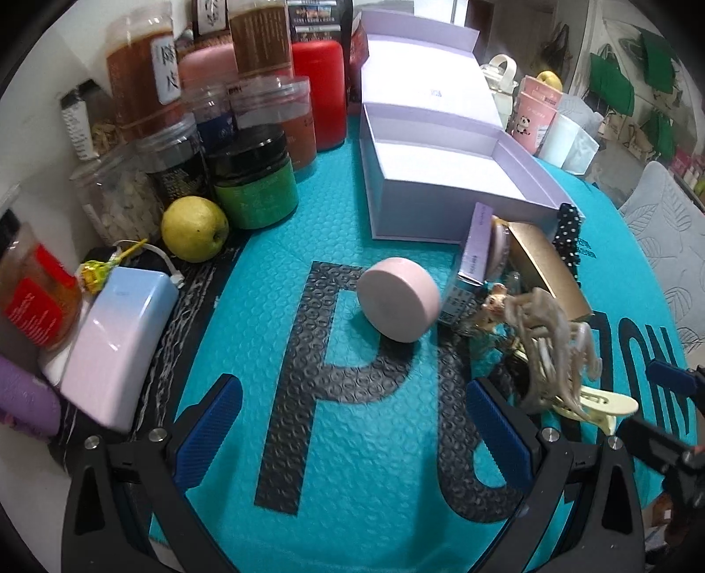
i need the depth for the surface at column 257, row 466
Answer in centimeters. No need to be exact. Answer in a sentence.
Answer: The surface at column 257, row 466 lies at roughly 12 centimeters from the camera.
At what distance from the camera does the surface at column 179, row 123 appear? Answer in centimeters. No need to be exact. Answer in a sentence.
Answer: The range from the camera to the surface at column 179, row 123 is 15 centimeters.
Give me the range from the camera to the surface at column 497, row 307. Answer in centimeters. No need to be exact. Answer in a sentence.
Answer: The surface at column 497, row 307 lies at roughly 14 centimeters from the camera.
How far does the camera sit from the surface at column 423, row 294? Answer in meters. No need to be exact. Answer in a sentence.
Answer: The estimated depth of the surface at column 423, row 294 from the camera is 0.14 meters.
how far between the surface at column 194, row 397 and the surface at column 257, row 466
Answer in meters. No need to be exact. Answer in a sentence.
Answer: From the surface at column 194, row 397 to the surface at column 257, row 466 it is 0.06 meters.
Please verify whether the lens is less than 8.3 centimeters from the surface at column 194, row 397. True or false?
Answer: False.
